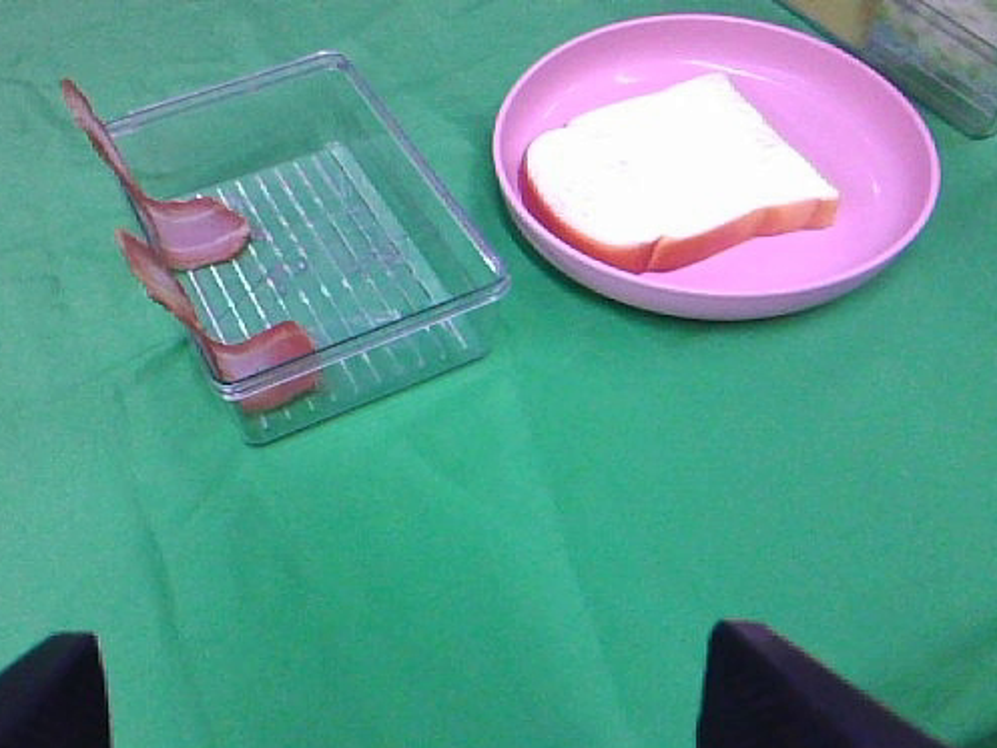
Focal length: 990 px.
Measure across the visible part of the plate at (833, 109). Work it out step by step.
Actual size ~ 20.8 cm
Edges: (496, 167), (937, 167)
Size in the image = 937 - 496 = 441 px
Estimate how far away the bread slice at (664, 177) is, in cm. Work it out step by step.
Actual size ~ 12.8 cm
Edges: (535, 214), (786, 144)
Size in the image = sqrt((786 - 535)**2 + (214 - 144)**2) = 261 px
Distance from the camera = focal length * actual size / size in the image = 990 * 12.8 / 261 = 48.6 cm
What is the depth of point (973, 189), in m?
0.502
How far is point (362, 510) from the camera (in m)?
0.407
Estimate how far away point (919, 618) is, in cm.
37.0
